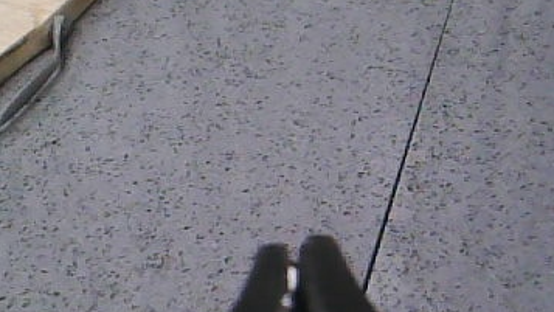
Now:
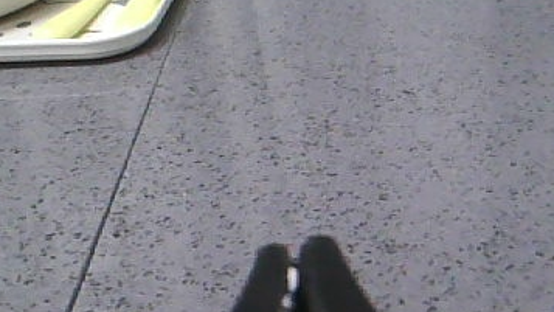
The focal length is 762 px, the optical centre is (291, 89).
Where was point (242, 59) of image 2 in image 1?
[524, 17]
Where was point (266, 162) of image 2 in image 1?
[534, 148]
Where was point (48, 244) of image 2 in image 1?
[360, 182]
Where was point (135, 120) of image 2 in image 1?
[425, 68]
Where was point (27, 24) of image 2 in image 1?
out of view
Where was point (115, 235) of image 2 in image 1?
[409, 188]
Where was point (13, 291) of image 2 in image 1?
[336, 218]
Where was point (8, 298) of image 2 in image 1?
[333, 224]
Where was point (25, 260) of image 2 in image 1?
[343, 191]
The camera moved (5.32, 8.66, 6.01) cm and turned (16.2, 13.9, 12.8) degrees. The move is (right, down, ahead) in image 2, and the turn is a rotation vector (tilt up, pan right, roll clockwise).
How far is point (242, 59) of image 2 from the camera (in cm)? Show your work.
Match in image 1: (524, 17)
Lens distortion: small
Corrected for the turn = (524, 17) rotated by (-16.2, -13.9, -12.8) degrees = (336, 204)
Parallax in y = 204 - 59 = 145 px
Pixels from centre = 204 - 89 = 115 px
Depth = (focal length * move down - pixels from centre * move ahead) / parallax = (762 * 8.66 - 115 * 6.01) / 145 = (6598.92 - 691.15) / 145 = 5907.77 / 145 = 40.7 cm
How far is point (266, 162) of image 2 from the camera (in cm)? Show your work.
Match in image 1: (534, 148)
Lens distortion: small
Corrected for the turn = (534, 148) rotated by (-16.2, -13.9, -12.8) degrees = (381, 330)
Parallax in y = 330 - 162 = 168 px
Pixels from centre = 330 - 89 = 241 px
Depth = (focal length * move down - pixels from centre * move ahead) / parallax = (762 * 8.66 - 241 * 6.01) / 168 = (6598.92 - 1448.41) / 168 = 5150.51 / 168 = 30.7 cm
